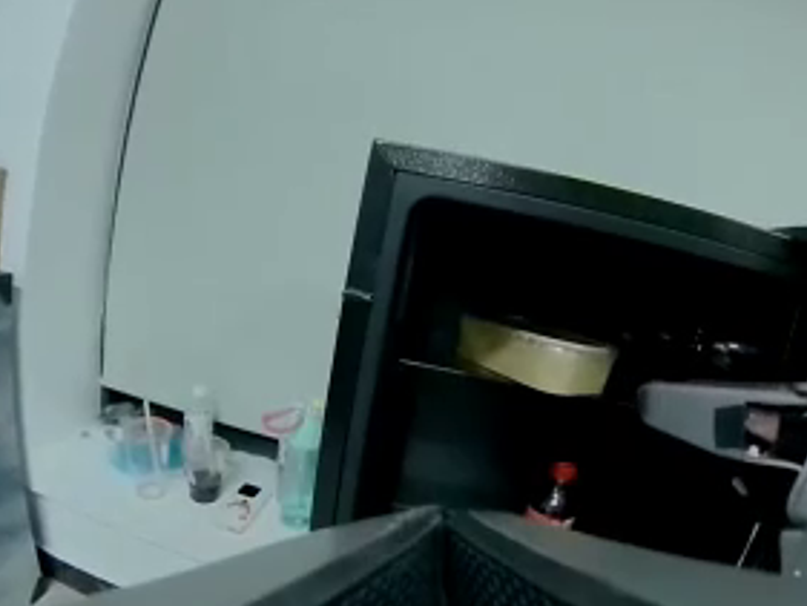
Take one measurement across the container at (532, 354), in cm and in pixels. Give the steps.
True size ≈ 14.8 cm
Edges: (458, 345), (607, 376)
Size in pixels = √((607 - 458)² + (376 - 345)²) = 152 px
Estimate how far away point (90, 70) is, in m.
0.695
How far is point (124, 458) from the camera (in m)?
0.802
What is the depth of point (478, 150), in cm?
80.3
